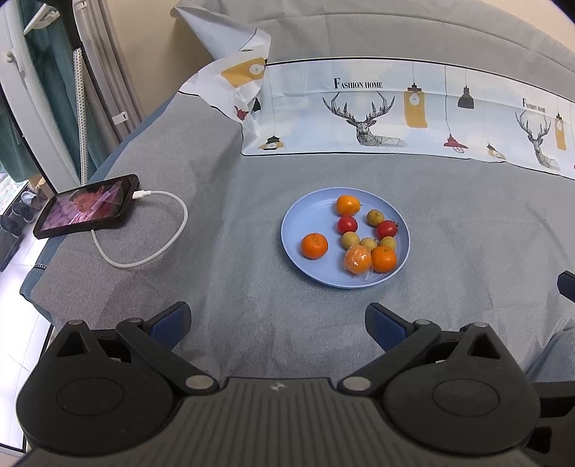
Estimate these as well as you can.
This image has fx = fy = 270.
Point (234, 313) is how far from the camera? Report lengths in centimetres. 33.3 centimetres
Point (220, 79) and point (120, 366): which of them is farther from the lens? Point (220, 79)
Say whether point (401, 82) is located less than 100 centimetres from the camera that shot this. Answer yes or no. Yes
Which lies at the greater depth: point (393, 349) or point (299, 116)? Point (299, 116)
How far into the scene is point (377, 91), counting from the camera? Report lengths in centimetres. 57.2 centimetres
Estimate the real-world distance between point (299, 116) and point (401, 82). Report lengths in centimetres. 28.7 centimetres
